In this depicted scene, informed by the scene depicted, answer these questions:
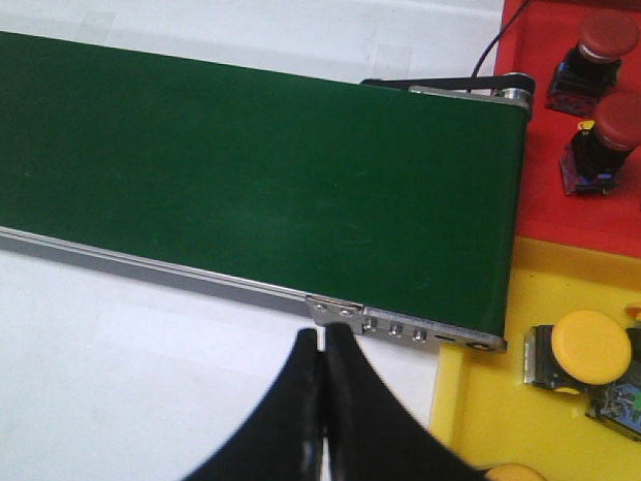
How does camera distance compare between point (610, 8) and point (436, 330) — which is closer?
point (436, 330)

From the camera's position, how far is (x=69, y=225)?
12.75 inches

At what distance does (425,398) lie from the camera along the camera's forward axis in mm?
332

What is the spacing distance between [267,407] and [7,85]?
389 mm

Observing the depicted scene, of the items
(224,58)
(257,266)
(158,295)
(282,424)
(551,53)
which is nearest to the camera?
(282,424)

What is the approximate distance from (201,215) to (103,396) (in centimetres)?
14.8

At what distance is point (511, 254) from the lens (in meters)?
0.292

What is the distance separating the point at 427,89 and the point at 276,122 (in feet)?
0.338

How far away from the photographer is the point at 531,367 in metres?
0.311

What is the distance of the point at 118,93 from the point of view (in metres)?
0.357

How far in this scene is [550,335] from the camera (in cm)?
26.6

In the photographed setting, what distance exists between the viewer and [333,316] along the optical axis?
1.018ft

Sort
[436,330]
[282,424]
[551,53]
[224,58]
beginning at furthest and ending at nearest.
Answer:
[224,58], [551,53], [436,330], [282,424]

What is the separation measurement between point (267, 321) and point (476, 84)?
21.6 centimetres

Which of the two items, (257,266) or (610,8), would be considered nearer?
(257,266)

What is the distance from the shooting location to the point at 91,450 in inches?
13.47

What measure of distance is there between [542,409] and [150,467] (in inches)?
9.95

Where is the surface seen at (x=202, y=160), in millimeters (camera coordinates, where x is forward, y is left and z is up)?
(331, 77, 52)

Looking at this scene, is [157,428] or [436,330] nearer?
[436,330]

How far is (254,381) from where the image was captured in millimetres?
349

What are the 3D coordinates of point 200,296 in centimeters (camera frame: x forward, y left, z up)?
(37.6, 8.8, -4.1)

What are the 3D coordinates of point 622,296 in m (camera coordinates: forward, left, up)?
(0.338, -0.201, -0.037)

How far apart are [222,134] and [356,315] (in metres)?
0.150
